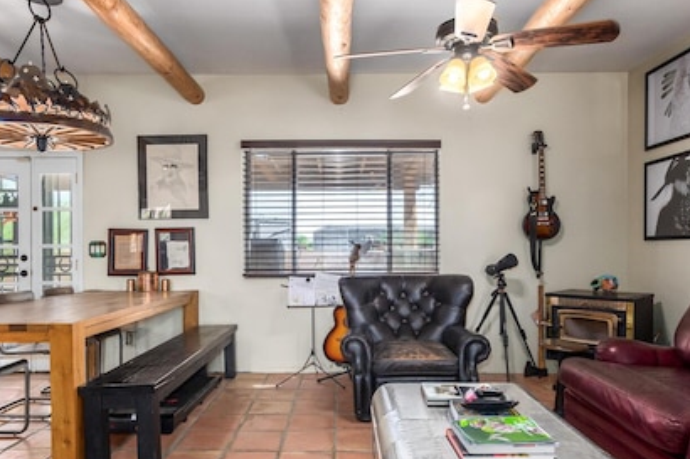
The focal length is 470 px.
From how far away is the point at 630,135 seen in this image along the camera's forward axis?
4.26 metres

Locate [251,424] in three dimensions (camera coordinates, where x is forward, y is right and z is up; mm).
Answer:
(2955, -598, -1246)

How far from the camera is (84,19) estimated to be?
3177 mm

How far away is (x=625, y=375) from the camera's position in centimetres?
239

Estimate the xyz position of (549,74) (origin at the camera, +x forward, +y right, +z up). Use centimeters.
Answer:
(433, 181, 137)

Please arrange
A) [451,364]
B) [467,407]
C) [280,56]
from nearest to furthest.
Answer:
[467,407] → [451,364] → [280,56]

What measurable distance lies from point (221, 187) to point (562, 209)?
3.06 metres

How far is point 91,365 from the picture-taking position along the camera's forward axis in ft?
10.6

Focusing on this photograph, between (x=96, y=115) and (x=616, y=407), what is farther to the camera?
(x=96, y=115)

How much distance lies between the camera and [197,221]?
167 inches

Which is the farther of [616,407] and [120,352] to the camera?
[120,352]

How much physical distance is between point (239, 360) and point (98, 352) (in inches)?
47.5

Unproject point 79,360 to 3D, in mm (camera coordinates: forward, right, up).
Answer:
(2297, -1319, -655)

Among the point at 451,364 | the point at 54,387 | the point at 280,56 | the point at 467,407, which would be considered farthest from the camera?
the point at 280,56

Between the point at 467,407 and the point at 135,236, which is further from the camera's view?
the point at 135,236

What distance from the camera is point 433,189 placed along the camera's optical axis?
168 inches

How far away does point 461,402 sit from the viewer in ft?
6.37

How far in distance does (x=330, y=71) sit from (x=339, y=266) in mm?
1659

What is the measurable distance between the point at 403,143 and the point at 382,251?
0.97m

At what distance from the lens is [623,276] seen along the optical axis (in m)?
4.28

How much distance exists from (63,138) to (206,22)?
1223 mm

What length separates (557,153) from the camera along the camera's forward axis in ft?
14.1

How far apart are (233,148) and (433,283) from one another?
2.12 metres
